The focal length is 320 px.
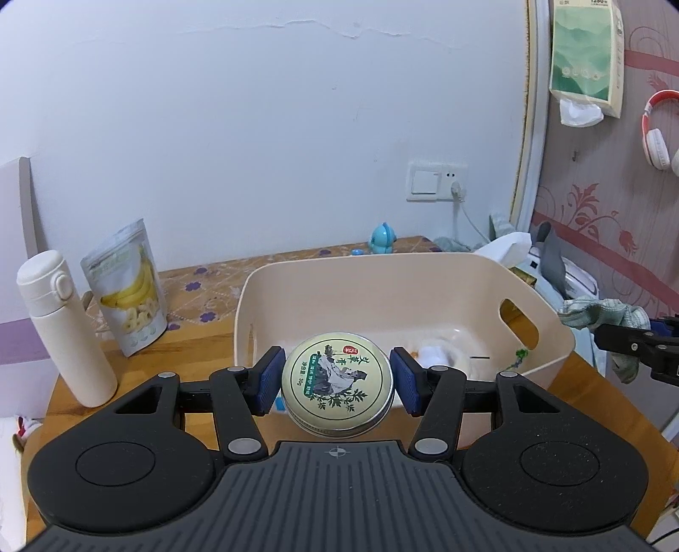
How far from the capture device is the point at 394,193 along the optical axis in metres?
0.68

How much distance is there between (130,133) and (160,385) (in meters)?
0.54

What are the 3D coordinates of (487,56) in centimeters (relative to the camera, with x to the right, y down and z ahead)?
(37.1, -54.8, 57.6)

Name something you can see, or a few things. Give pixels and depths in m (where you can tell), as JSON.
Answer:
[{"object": "bin", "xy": [446, 276], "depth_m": 0.386}, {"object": "glossy foil pouch", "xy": [127, 289], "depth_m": 0.343}, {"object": "round tin", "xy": [338, 384], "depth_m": 0.128}, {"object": "flask", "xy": [63, 327]}]

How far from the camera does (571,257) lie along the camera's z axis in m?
0.69

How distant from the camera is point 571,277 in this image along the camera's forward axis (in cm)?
54.4

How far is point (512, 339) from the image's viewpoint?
0.33 metres

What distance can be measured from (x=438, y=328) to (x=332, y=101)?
44.4cm

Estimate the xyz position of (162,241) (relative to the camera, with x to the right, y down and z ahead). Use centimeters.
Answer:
(-33.5, -7.0, 53.8)

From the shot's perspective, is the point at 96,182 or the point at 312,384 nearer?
the point at 312,384

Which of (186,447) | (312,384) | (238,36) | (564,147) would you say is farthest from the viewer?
(564,147)

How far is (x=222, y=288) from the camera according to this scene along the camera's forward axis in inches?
20.26

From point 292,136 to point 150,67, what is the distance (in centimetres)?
30.1

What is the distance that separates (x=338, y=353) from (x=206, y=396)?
6.5cm

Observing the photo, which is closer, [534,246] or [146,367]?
[146,367]

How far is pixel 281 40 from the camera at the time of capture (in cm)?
44.1

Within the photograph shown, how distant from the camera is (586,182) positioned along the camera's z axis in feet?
1.96

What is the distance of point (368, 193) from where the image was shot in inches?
25.77
